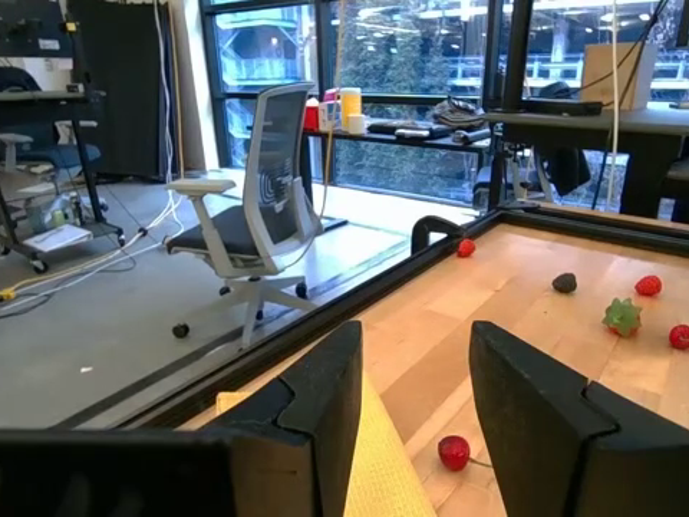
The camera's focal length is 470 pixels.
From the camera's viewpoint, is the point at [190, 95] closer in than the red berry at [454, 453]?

no

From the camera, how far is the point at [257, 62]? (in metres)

about 4.39 meters

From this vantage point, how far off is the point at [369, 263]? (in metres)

about 2.89 meters

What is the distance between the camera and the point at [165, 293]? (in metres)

about 2.55 meters

